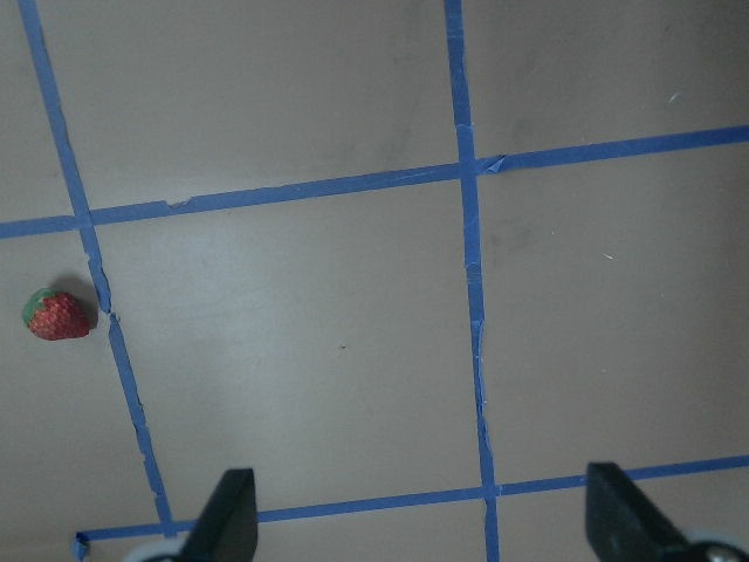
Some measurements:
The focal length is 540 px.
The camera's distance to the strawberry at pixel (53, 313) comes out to 329 millimetres.
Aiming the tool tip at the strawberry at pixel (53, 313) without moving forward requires 210 millimetres left and 22 millimetres up.
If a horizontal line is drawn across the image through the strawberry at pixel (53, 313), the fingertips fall below it.
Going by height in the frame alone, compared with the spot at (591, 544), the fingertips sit higher.
